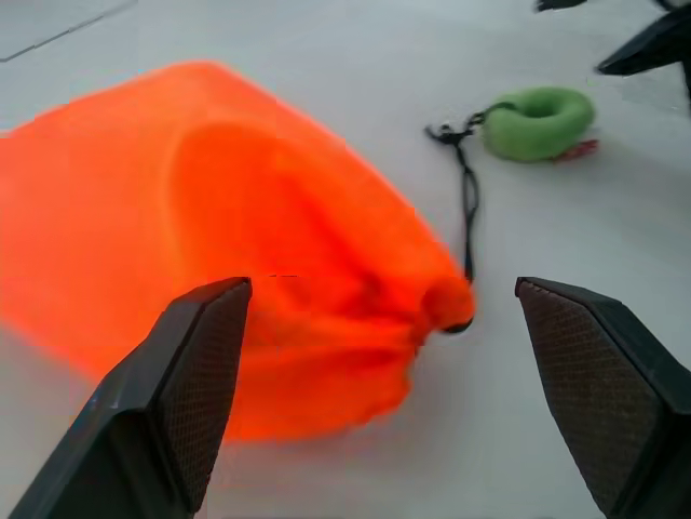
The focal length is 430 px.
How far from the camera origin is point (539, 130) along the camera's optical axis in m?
0.231

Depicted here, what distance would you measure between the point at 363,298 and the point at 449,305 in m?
0.026

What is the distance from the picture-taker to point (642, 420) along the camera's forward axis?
62 millimetres

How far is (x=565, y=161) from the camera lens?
0.245 meters

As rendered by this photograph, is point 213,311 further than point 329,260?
No

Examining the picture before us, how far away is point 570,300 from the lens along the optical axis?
0.081 meters

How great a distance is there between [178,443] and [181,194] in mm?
74

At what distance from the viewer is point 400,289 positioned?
119 mm

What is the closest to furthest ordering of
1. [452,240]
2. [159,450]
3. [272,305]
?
[159,450] → [272,305] → [452,240]

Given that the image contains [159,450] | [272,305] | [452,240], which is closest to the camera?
[159,450]

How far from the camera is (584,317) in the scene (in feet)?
0.249

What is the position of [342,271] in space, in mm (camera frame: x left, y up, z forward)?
(1, -3, 126)

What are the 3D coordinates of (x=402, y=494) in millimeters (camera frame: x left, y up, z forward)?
(-16, -65, 118)

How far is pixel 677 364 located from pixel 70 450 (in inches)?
3.40

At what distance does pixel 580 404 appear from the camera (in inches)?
3.06

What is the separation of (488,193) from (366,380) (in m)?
0.142

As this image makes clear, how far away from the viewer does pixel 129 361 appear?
6.5cm

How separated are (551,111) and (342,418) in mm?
226

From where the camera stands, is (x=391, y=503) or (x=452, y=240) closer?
(x=391, y=503)

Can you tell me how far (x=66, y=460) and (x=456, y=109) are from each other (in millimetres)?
259

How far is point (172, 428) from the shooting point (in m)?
0.062

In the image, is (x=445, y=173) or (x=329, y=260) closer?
(x=329, y=260)

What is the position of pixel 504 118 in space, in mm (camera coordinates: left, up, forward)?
(-89, 80, 236)
